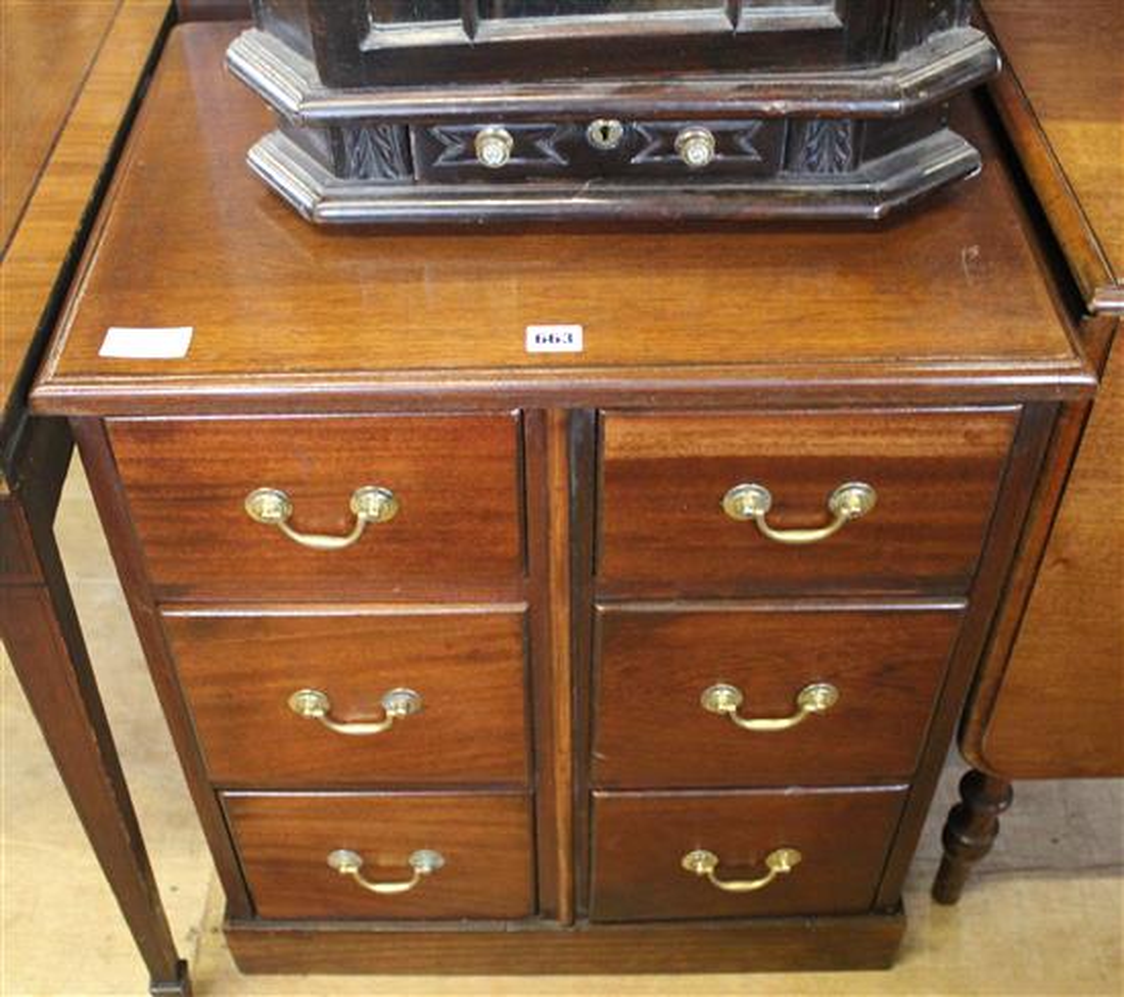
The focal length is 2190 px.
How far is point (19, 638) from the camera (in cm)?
150.8
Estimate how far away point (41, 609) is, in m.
1.488
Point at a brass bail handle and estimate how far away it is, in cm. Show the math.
Position in the image: (360, 509)
Edges: (246, 513), (397, 513)
Size in pixels = 397 - 246 = 151 px
Real size ≈ 10.1 cm
Distance from the camera = focal length × real size / size in pixels = 2190 × 10.1 / 151 = 146.5 cm
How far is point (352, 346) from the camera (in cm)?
142.5
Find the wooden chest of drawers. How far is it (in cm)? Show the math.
Position in the image: (556, 560)
Edges: (99, 487), (990, 618)
Size in pixels = √((990 - 99)² + (618 - 487)²) = 901 px
Real size ≈ 62.6 cm
Distance from the camera = focal length × real size / size in pixels = 2190 × 62.6 / 901 = 152.2 cm
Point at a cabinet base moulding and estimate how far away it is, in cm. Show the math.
Position in the image: (563, 946)
Edges: (231, 953), (900, 940)
Size in pixels = √((900 - 231)² + (953 - 940)²) = 669 px
Real size ≈ 56.8 cm
Distance from the camera = focal length × real size / size in pixels = 2190 × 56.8 / 669 = 185.9 cm
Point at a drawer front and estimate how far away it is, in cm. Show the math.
Position in the image: (800, 491)
Edges: (603, 511), (996, 487)
Size in pixels = √((996 - 603)² + (511 - 487)²) = 394 px
Real size ≈ 26.5 cm
Distance from the camera = focal length × real size / size in pixels = 2190 × 26.5 / 394 = 147.3 cm
